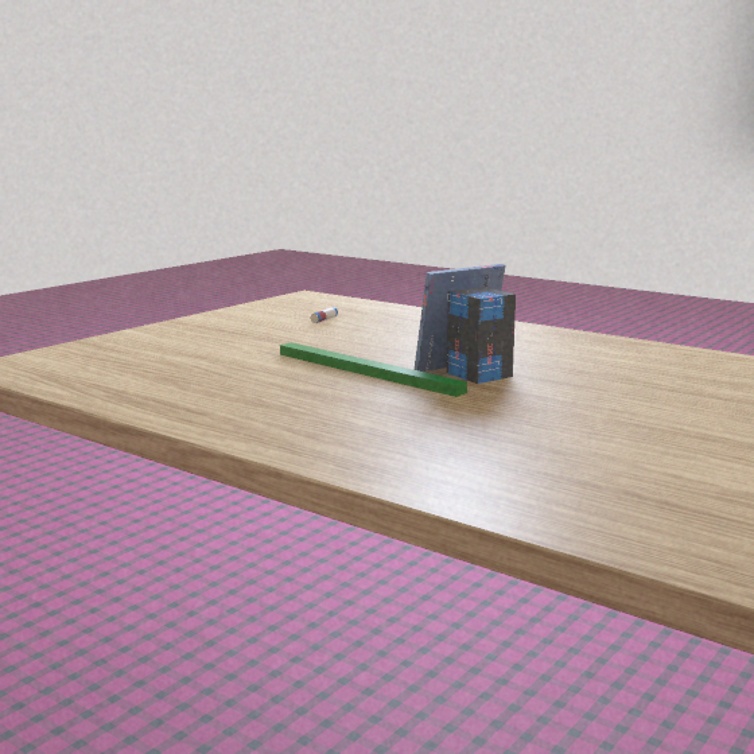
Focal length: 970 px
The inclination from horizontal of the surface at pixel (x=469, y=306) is 90°.
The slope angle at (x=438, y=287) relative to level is 79°.
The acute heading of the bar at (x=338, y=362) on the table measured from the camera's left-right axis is 42°.
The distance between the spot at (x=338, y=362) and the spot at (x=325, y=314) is 0.26 m.
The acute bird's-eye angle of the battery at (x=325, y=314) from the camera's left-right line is 60°.
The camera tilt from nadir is 74°.
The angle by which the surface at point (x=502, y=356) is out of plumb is 0°.
